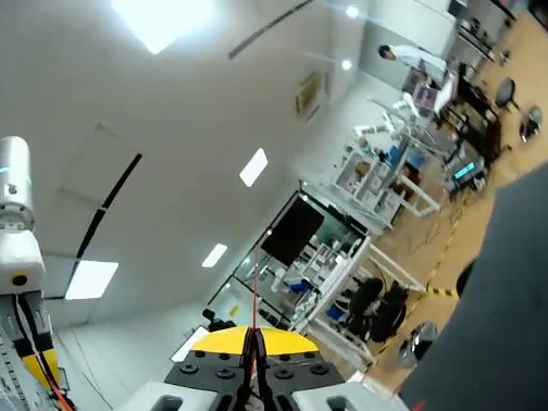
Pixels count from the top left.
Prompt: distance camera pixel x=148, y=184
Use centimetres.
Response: 202.0 centimetres

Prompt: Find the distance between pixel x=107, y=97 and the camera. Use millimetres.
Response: 1137 millimetres

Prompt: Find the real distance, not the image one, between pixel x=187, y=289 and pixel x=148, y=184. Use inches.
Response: 133.3 inches

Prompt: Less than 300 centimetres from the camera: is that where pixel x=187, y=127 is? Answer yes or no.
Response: Yes

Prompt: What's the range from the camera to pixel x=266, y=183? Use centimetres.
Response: 475.3 centimetres

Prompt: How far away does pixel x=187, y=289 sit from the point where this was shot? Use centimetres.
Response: 459.4 centimetres

